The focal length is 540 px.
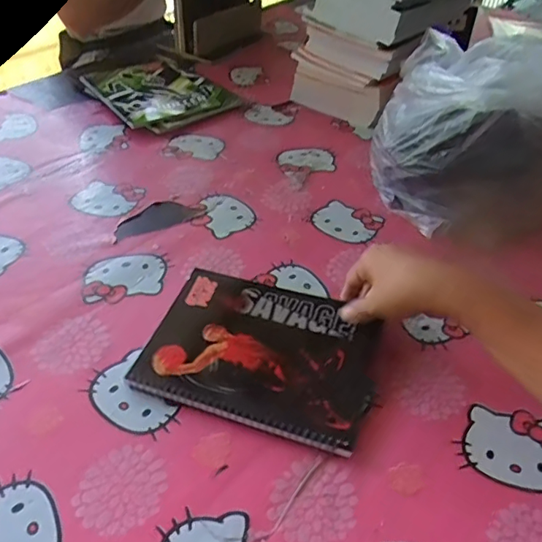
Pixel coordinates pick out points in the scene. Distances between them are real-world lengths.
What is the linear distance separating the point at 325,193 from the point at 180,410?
0.357 m

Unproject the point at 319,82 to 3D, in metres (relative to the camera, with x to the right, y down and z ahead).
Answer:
(0.077, -0.300, 0.861)

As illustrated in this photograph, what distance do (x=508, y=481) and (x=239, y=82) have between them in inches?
31.38

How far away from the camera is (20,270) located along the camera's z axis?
559 mm

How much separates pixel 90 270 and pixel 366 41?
1.724ft

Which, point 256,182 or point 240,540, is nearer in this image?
point 240,540

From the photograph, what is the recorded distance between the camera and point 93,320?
515 mm

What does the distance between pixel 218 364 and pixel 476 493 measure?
0.227m

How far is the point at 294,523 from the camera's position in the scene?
383 millimetres

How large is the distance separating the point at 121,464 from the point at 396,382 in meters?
0.238

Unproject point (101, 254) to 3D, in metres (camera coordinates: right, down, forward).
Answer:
(-0.183, -0.018, 0.585)

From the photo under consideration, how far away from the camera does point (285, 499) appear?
0.395 metres

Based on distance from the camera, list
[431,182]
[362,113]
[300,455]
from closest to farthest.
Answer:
[300,455] < [431,182] < [362,113]

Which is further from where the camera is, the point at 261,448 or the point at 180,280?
the point at 180,280

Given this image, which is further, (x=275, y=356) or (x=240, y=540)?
(x=275, y=356)

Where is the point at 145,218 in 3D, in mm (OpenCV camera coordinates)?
(-148, -62, 639)

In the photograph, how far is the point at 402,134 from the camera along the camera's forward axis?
0.606 metres

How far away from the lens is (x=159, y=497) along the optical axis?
15.38 inches

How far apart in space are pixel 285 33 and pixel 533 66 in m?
0.756

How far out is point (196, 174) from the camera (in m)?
0.718

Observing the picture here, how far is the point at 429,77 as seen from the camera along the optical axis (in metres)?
0.584

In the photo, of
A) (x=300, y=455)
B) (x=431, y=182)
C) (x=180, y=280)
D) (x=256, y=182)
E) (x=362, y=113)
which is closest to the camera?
(x=300, y=455)

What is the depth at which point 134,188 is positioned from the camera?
2.259 feet
